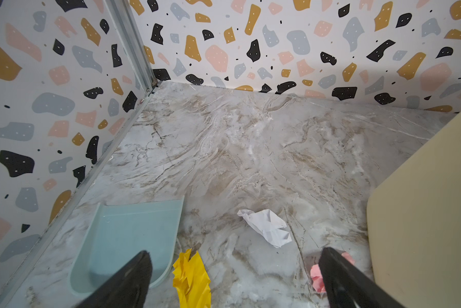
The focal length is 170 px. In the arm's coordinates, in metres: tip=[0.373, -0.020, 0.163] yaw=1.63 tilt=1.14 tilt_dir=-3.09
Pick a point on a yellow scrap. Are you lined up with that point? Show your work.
Yellow scrap: at (191, 277)
Going straight down, the gripper lands at: (231, 289)
Gap right in the image ≈ -0.050 m
Gap up in the image ≈ 0.012 m
Image right, in the arm's axes = (cos(yaw), sin(yaw)) = (cos(1.63), sin(1.63)) = (-0.059, 0.998)
Image up, in the arm's axes = (-sin(yaw), cos(yaw)) = (-0.998, -0.059)
Move = gap right × image right + gap up × image up = -0.050 × (-0.059, 0.998) + 0.012 × (-0.998, -0.059) = (-0.009, -0.051) m
New position = tip + move = (0.373, -0.020) + (-0.009, -0.051) = (0.364, -0.071) m
Length of the move = √((-0.009)² + (-0.051)²) = 0.052 m
Lined up (within 0.02 m)? 0.052 ≥ 0.02, so no
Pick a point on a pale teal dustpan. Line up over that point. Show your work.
Pale teal dustpan: at (130, 240)
Going straight down, the gripper lands at: (231, 289)
Gap right in the image ≈ -0.143 m
Gap up in the image ≈ 0.055 m
Image right, in the arm's axes = (cos(yaw), sin(yaw)) = (cos(1.63), sin(1.63)) = (-0.059, 0.998)
Image up, in the arm's axes = (-sin(yaw), cos(yaw)) = (-0.998, -0.059)
Move = gap right × image right + gap up × image up = -0.143 × (-0.059, 0.998) + 0.055 × (-0.998, -0.059) = (-0.046, -0.146) m
New position = tip + move = (0.373, -0.020) + (-0.046, -0.146) = (0.327, -0.166) m
Length of the move = √((-0.046)² + (-0.146)²) = 0.153 m
Lined up already (within 0.02 m)? 0.153 ≥ 0.02, so no
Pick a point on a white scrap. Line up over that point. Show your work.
White scrap: at (266, 227)
Going straight down, the gripper lands at: (231, 289)
Gap right in the image ≈ 0.048 m
Gap up in the image ≈ 0.067 m
Image right, in the arm's axes = (cos(yaw), sin(yaw)) = (cos(1.63), sin(1.63)) = (-0.059, 0.998)
Image up, in the arm's axes = (-sin(yaw), cos(yaw)) = (-0.998, -0.059)
Move = gap right × image right + gap up × image up = 0.048 × (-0.059, 0.998) + 0.067 × (-0.998, -0.059) = (-0.070, 0.044) m
New position = tip + move = (0.373, -0.020) + (-0.070, 0.044) = (0.303, 0.024) m
Length of the move = √((-0.070)² + 0.044²) = 0.083 m
Lined up already (within 0.02 m)? 0.083 ≥ 0.02, so no
